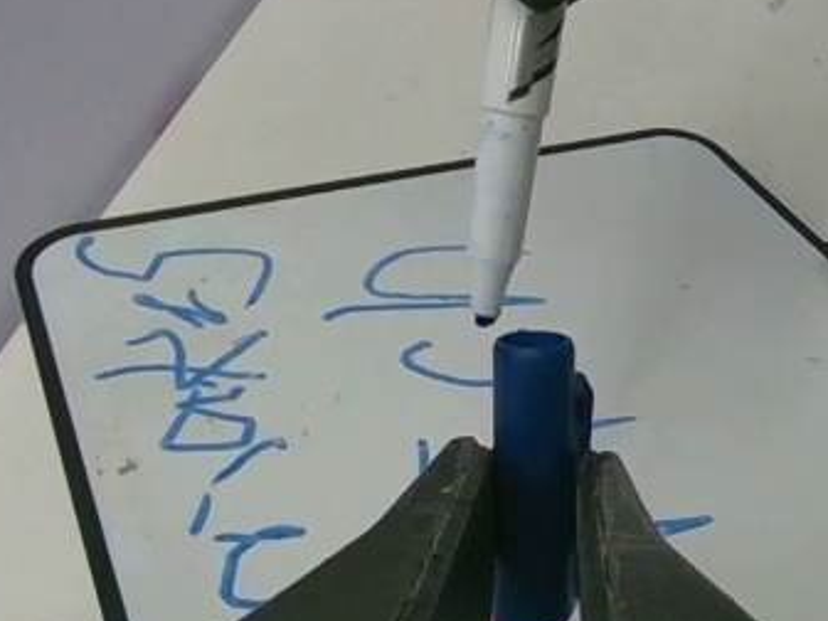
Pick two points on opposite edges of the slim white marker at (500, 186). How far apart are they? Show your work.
True span ≈ 4.4 cm
Endpoints: (479, 323), (528, 9)
Span in pixels = √((528 − 479)² + (323 − 9)²) = 318 px
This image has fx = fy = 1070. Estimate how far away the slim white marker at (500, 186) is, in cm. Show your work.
Depth = focal length × true span ÷ span in pixels = 1070 × 4.4 ÷ 318 = 14.8 cm
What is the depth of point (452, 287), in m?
0.39
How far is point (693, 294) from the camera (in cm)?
40.9
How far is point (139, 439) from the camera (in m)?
0.32
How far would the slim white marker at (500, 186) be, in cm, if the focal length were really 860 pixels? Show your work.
Depth = focal length × true span ÷ span in pixels = 860 × 4.4 ÷ 318 = 11.9 cm
